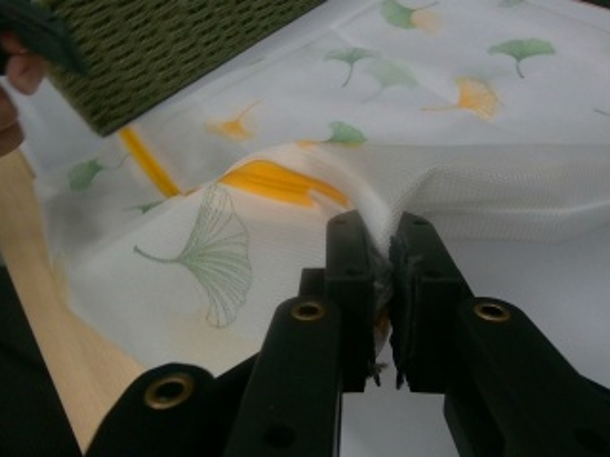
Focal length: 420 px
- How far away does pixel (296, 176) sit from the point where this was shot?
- Looks like 14.8 centimetres.
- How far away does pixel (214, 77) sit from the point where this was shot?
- Looks like 43.2 centimetres.
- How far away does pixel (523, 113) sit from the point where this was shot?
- Looks like 30.9 centimetres.
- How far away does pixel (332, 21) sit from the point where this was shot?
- Looks like 44.6 centimetres.
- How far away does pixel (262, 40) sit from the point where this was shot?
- Looks like 45.5 centimetres.
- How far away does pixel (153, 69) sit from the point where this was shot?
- Looks like 40.5 centimetres.
